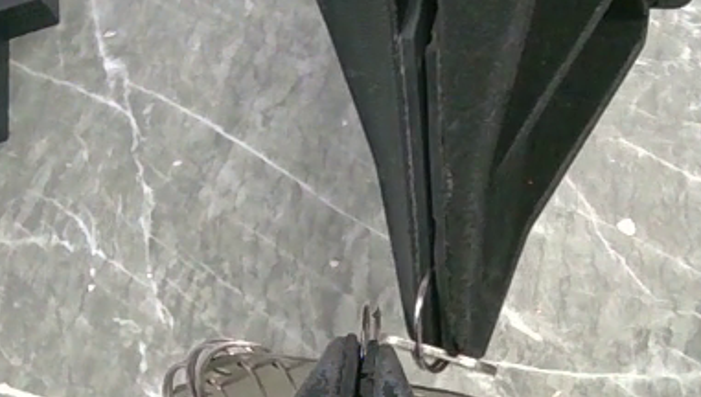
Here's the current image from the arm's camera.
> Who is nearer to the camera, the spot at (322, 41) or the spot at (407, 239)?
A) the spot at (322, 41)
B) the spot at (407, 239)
B) the spot at (407, 239)
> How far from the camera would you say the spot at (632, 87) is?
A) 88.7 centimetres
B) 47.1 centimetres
B) 47.1 centimetres
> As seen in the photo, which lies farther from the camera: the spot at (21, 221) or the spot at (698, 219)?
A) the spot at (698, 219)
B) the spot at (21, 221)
B) the spot at (21, 221)
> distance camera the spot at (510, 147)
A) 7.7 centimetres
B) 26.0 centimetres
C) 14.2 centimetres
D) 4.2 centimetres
C) 14.2 centimetres
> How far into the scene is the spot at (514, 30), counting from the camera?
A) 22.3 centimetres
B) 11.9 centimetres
B) 11.9 centimetres
